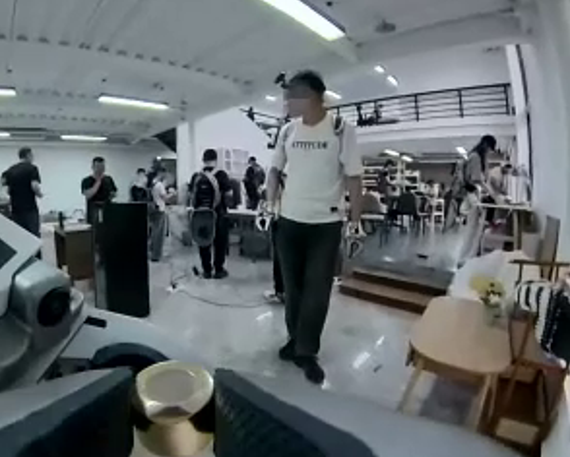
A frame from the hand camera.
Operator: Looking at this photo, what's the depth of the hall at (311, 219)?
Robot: 1.80 m
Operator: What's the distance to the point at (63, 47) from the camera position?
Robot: 2.29 m
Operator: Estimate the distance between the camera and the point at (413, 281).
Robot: 3.24 m
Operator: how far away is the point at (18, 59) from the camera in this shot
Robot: 2.19 m
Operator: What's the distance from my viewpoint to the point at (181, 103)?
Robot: 4.77 m
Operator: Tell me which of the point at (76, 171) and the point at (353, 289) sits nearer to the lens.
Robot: the point at (353, 289)
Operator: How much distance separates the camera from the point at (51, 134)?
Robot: 4.19 m
